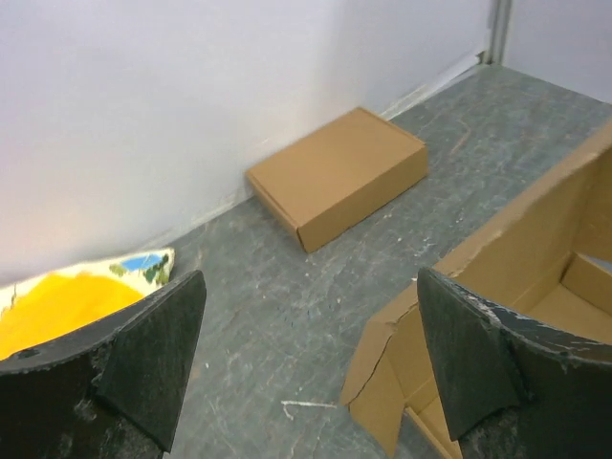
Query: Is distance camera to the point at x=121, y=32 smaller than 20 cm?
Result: no
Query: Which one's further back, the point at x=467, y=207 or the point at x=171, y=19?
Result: the point at x=467, y=207
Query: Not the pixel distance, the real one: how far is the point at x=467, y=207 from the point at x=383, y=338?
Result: 42.4 cm
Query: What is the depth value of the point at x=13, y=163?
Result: 49.7 cm
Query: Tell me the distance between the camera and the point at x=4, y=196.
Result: 51.4 cm
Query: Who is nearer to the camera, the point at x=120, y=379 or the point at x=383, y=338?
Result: the point at x=120, y=379
